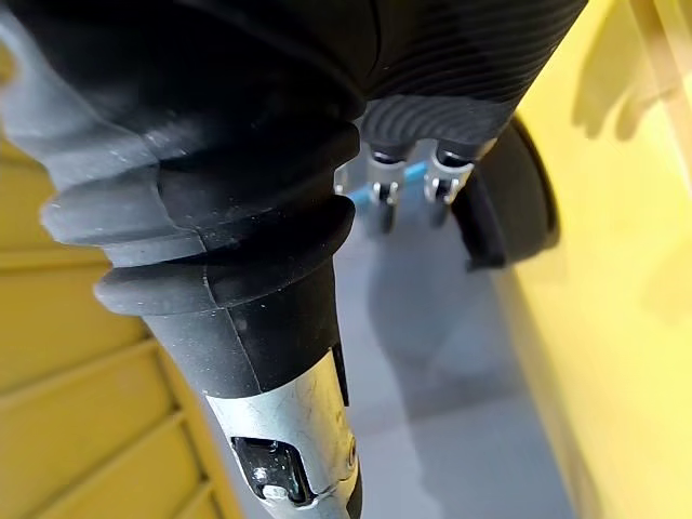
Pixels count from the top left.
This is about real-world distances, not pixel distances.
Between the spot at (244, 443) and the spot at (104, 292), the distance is 2.1 in.
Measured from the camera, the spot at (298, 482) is 3.9 in away.
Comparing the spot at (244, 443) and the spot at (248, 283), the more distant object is the spot at (244, 443).
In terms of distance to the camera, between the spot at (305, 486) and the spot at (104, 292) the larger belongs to the spot at (305, 486).
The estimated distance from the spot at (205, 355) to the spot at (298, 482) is 2.1 in.
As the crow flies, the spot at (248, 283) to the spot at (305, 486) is 2.9 in.
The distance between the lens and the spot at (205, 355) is 2.9 in.
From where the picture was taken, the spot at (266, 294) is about 2.6 in away.
